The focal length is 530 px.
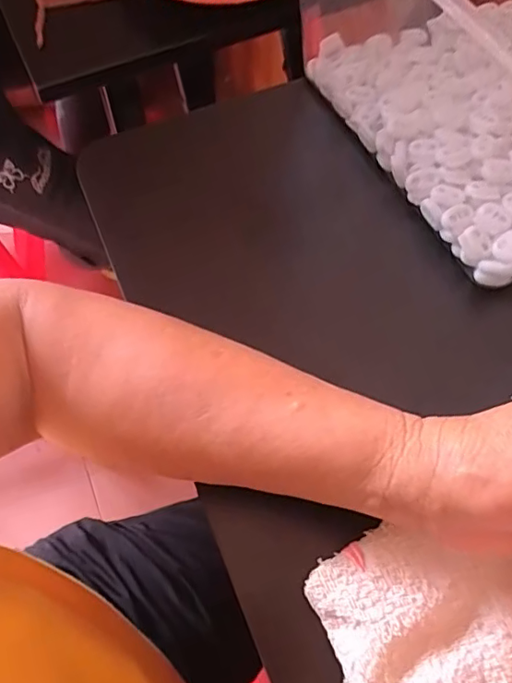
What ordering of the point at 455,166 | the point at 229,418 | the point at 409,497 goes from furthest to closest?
the point at 455,166 > the point at 229,418 > the point at 409,497

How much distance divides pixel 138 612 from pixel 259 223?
0.329 m

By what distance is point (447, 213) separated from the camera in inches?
14.30

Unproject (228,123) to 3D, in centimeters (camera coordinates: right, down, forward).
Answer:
(-2.4, -17.3, 45.1)

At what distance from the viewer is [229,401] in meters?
0.249

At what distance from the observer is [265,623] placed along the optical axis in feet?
1.073

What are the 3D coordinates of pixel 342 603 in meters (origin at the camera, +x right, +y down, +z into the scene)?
(0.041, 0.126, 0.245)

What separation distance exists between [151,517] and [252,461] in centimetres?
27.9

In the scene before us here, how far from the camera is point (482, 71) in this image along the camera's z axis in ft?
1.435

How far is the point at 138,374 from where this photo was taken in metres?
0.255

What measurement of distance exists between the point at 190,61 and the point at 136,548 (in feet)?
1.758

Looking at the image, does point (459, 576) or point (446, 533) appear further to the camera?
point (459, 576)

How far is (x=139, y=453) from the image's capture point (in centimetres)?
25.8

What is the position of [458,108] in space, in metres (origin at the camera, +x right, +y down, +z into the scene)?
(0.145, -0.165, 0.410)

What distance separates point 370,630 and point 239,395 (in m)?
0.124

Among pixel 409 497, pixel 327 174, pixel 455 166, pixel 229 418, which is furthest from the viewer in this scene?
pixel 327 174

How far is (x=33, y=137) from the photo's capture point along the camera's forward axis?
777 mm

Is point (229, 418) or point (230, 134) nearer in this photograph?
point (229, 418)

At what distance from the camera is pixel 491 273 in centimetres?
35.0

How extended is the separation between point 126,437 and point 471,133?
0.320 meters

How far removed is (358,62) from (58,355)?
0.348m

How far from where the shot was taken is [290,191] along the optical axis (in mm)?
438
